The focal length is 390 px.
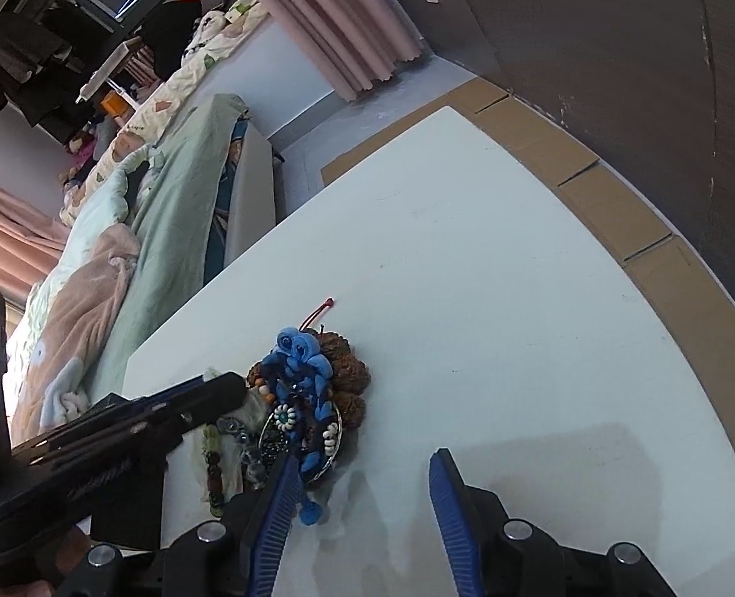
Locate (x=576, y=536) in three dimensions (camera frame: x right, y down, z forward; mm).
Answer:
(74, 79, 99)

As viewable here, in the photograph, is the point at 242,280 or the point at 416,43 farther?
the point at 416,43

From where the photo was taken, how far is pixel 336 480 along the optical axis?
169mm

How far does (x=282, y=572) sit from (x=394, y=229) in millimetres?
209

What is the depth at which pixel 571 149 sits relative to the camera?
30.91 inches

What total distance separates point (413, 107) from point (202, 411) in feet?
4.55

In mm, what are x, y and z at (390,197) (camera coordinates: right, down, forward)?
(16, -71, 262)

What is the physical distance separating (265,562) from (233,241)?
33.21 inches

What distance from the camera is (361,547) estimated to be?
142mm

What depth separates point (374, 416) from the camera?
0.18 metres

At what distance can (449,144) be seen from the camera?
257mm

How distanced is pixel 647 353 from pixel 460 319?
8.9 cm

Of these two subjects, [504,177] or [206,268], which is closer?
[504,177]

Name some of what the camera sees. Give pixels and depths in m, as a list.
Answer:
- white table (517, 338): 0.156 m

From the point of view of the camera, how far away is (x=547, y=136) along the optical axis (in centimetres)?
85.0

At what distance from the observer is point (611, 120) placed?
1.934 feet

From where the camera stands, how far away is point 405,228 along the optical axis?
0.774 ft

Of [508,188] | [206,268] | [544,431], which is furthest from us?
[206,268]
